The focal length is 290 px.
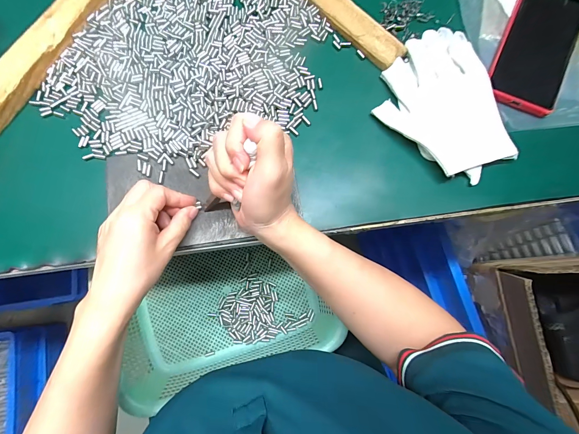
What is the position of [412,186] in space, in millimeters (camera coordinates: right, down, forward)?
(132, -34, 322)

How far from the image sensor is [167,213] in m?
0.290

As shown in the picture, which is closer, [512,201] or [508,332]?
[512,201]

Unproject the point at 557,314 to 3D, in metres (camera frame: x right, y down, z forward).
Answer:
(0.430, 0.157, 0.491)

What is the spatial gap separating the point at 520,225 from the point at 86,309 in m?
0.678

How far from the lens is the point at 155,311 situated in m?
0.412

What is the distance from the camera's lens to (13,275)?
28.6 centimetres

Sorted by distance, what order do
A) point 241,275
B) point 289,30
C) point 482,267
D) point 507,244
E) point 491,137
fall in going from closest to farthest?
1. point 491,137
2. point 289,30
3. point 241,275
4. point 482,267
5. point 507,244

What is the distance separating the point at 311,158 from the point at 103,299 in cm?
24.4

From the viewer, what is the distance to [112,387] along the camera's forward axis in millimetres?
256

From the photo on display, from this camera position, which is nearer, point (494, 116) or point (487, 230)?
point (494, 116)

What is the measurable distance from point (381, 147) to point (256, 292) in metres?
0.266

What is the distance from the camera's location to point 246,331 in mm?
416

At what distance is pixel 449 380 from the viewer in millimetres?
223

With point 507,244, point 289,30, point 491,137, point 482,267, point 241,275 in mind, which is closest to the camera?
point 491,137

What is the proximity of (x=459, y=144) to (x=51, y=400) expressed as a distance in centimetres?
45.0

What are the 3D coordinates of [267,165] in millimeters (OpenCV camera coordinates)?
(-17, -38, 210)

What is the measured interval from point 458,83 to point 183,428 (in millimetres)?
422

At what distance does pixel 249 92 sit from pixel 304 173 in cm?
11.4

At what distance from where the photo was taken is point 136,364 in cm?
36.5

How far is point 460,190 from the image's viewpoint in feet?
1.053

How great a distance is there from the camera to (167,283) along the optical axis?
0.424 meters
